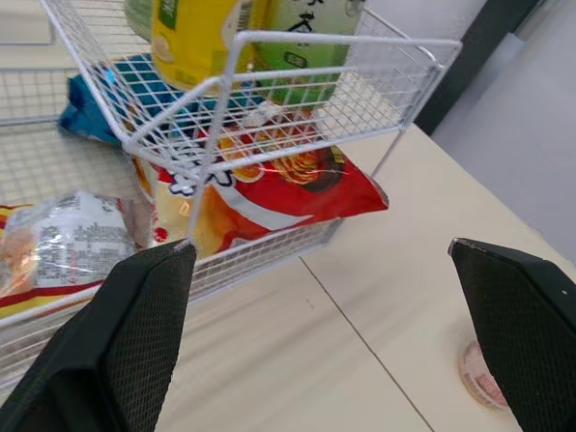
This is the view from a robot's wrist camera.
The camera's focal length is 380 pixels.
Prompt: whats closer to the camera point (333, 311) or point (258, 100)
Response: Point (258, 100)

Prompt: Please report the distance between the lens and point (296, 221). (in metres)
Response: About 0.296 m

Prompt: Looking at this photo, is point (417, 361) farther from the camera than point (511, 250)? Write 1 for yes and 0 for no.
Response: 1

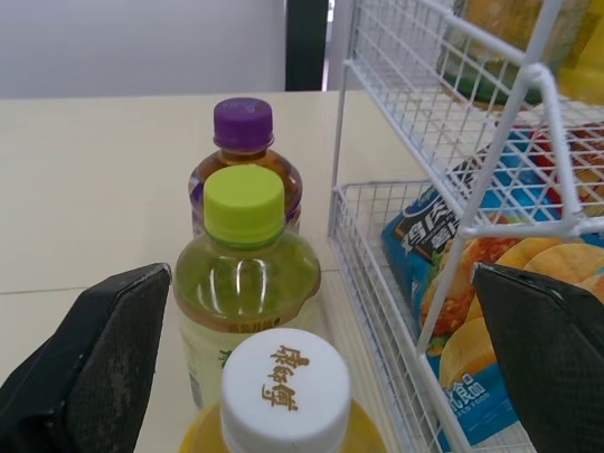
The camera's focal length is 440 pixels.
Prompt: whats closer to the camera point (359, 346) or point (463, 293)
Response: Point (463, 293)

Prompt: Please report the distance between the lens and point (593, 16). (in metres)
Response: About 0.216 m

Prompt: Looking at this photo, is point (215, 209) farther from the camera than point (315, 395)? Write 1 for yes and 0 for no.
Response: 1

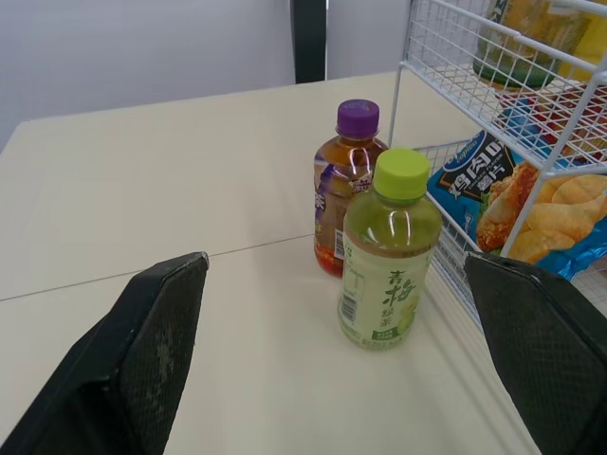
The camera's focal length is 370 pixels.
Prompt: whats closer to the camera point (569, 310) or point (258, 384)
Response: Point (569, 310)

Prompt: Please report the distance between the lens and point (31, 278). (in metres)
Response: About 0.355 m

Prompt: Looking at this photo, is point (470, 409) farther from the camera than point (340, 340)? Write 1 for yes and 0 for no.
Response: 0

